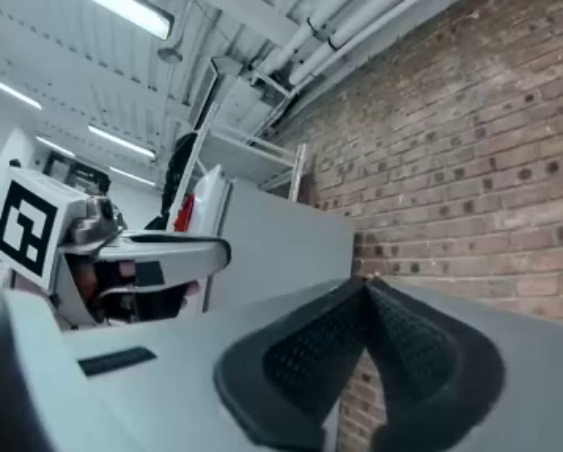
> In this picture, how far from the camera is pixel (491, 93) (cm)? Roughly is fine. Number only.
48
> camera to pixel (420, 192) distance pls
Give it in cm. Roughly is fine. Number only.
72
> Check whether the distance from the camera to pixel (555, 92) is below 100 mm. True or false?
False
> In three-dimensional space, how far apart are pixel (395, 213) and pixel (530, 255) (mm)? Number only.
485
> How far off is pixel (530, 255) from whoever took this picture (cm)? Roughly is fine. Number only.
39
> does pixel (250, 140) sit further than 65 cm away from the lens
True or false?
True
